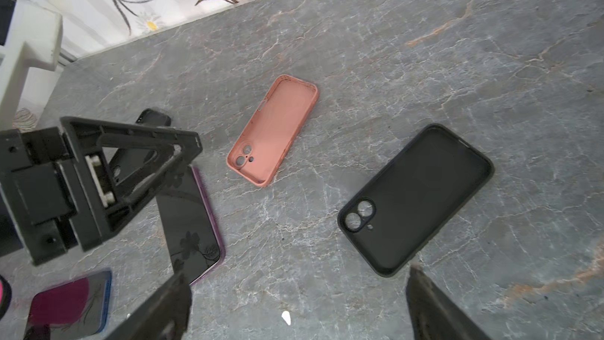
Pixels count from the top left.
Q1. In the direction the gripper is pointing, how far off is the black phone case at (416,199)?
A. 17.6 inches B. 5.6 inches C. 3.2 inches D. 9.9 inches
A1. B. 5.6 inches

Q2. What left-right shift would put the TCP in line with the black phone case at (416,199)?
A. right 4.9 inches B. left 4.9 inches
A2. A. right 4.9 inches

